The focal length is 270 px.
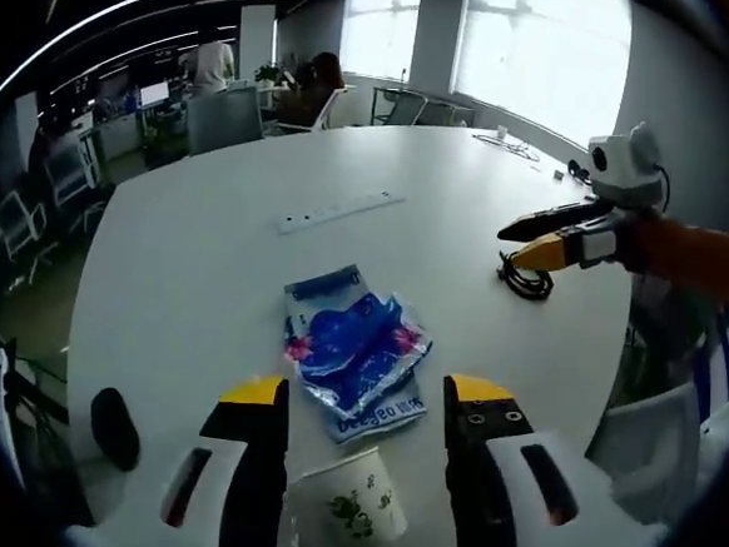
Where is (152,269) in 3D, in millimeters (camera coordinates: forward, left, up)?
(343, 361, 2)

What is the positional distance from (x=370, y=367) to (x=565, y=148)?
2429 millimetres

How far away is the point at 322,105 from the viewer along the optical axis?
1.595 metres

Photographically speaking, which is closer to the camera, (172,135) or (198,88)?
(198,88)

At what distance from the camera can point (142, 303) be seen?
29.3 cm

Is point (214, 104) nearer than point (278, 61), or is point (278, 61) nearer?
point (214, 104)

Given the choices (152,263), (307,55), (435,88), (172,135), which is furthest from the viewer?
(307,55)

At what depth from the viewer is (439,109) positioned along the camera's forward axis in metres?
2.122

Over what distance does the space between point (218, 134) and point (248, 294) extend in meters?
1.356

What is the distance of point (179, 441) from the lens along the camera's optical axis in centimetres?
18.3

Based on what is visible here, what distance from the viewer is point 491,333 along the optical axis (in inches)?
12.95

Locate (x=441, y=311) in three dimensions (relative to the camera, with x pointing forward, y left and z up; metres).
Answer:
(0.352, -0.106, -0.052)

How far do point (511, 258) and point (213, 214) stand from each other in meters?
0.519

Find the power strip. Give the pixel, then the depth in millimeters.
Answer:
(338,210), 507 millimeters

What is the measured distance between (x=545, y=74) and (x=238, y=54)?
5.372m

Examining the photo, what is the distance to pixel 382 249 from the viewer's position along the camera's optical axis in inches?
17.09

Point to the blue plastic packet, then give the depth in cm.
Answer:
(356, 362), 25.3 cm

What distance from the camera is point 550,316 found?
358 mm

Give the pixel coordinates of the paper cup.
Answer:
(356, 516)

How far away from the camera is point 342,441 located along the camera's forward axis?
203 millimetres
